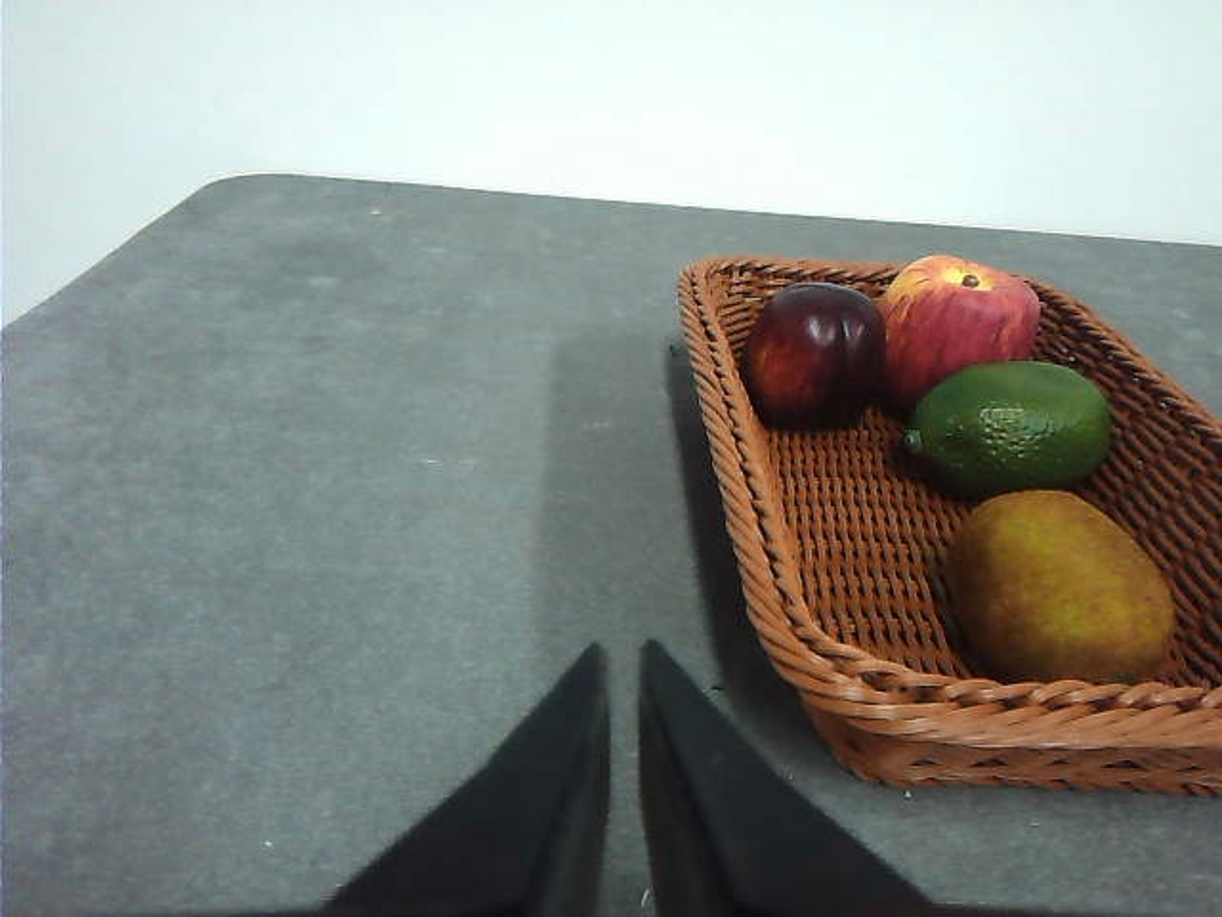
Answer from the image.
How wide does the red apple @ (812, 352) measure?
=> 0.060 m.
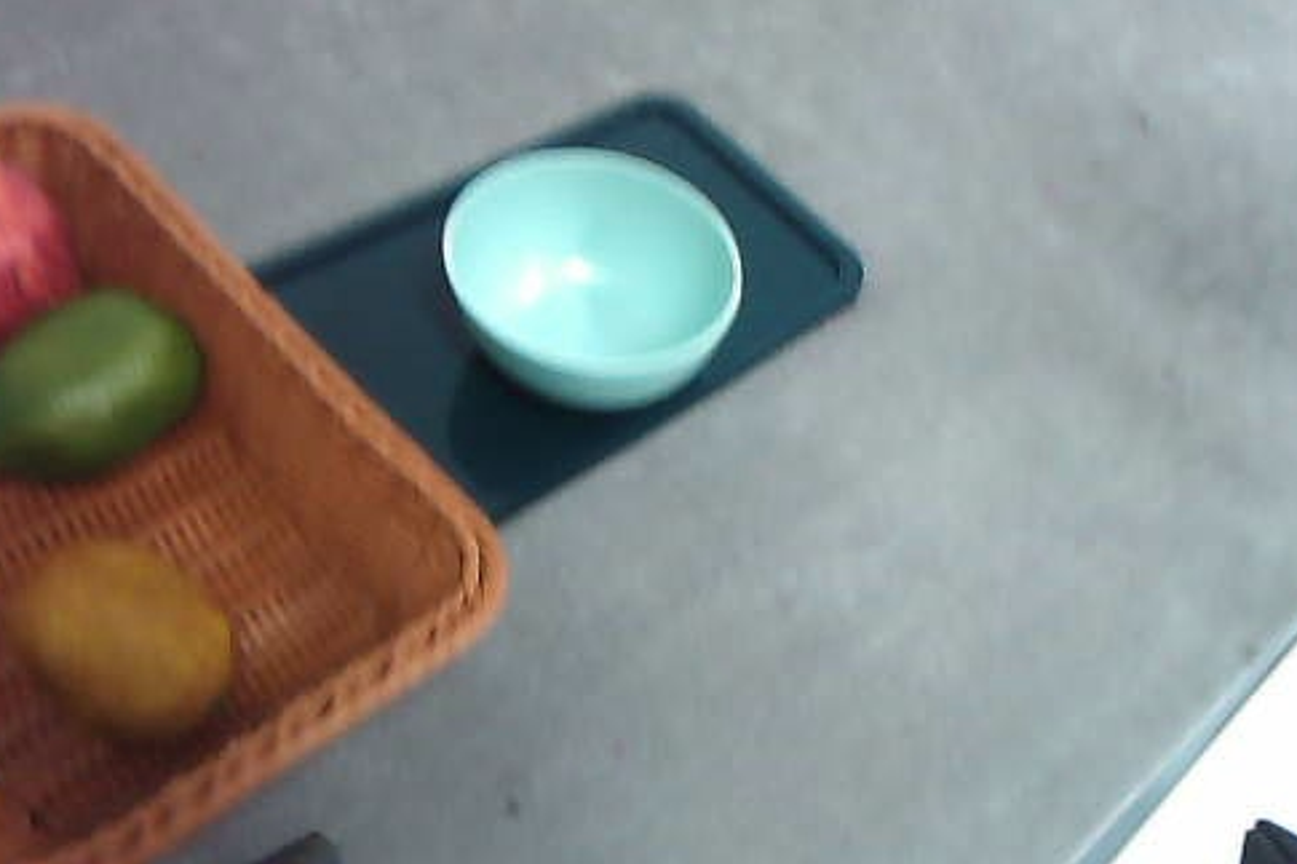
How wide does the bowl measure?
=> 0.118 m.
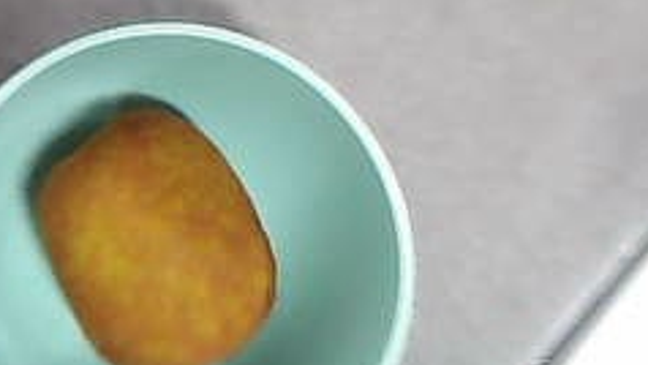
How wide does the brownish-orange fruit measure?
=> 0.054 m.
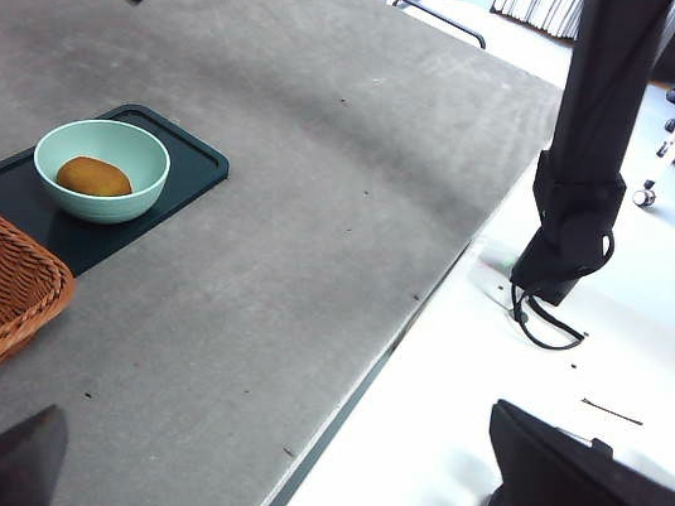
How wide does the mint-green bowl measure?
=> 0.115 m.
